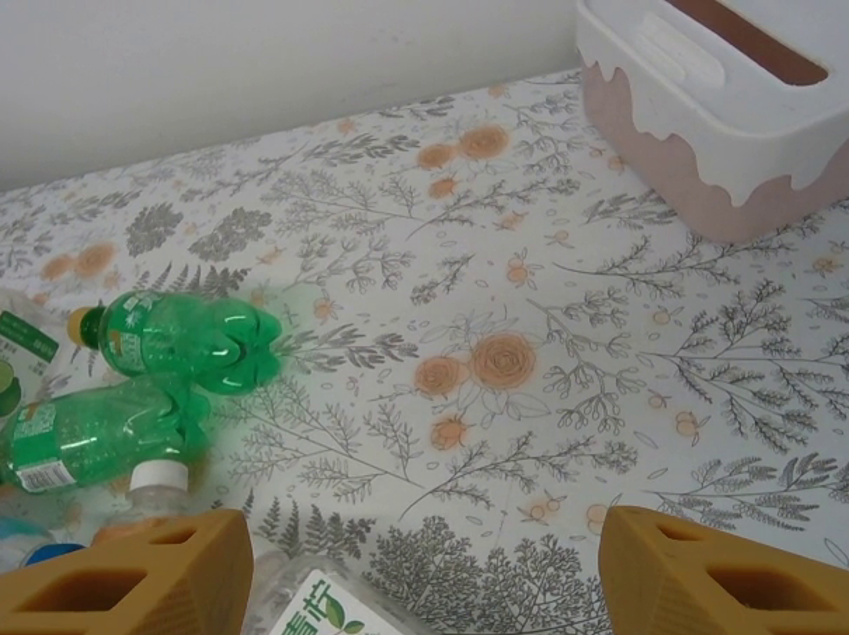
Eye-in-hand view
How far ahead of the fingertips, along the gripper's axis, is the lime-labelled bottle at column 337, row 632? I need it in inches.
3.5
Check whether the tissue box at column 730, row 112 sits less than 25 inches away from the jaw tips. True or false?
true
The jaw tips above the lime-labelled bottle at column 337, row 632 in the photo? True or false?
true
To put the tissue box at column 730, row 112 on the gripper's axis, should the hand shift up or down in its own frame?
up
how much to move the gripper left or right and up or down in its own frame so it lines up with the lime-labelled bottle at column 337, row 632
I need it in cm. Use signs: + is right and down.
[-3.8, 15.2]
